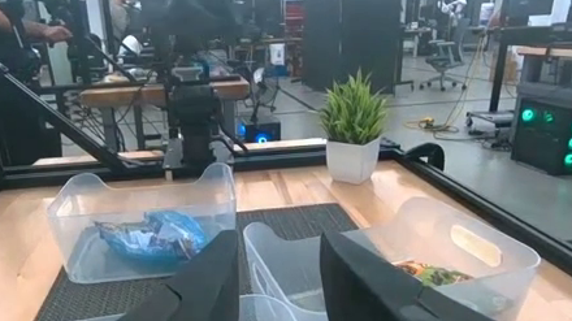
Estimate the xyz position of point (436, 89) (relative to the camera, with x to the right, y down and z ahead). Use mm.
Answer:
(1875, -894, 5585)

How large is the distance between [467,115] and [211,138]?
4346mm

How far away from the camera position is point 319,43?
5268mm

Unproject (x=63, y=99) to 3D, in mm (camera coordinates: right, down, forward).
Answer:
(-1064, -293, 1923)

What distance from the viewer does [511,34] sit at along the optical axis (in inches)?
164.23

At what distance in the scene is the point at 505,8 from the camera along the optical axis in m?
4.279

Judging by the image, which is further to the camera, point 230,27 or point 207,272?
point 230,27

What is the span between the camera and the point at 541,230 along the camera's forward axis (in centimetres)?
51.4

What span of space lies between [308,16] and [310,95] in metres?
0.960

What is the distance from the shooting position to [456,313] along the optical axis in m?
0.066

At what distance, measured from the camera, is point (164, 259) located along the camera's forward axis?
437mm

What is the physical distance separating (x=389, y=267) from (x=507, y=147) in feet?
14.504

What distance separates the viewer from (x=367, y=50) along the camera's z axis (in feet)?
17.591

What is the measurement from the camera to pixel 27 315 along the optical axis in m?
0.363

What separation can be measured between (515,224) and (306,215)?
25.4cm

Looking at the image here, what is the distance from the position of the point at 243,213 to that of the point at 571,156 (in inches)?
136.83

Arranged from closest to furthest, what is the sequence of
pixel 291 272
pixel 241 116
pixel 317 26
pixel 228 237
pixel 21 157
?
pixel 228 237 → pixel 291 272 → pixel 21 157 → pixel 241 116 → pixel 317 26

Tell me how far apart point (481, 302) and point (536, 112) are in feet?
12.194

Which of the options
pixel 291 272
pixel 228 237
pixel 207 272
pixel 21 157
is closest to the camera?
pixel 207 272

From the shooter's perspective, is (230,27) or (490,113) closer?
(230,27)

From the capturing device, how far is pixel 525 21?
4128mm

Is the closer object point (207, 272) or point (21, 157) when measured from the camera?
point (207, 272)

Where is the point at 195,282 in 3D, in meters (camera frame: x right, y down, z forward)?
(-0.016, 0.021, 0.072)
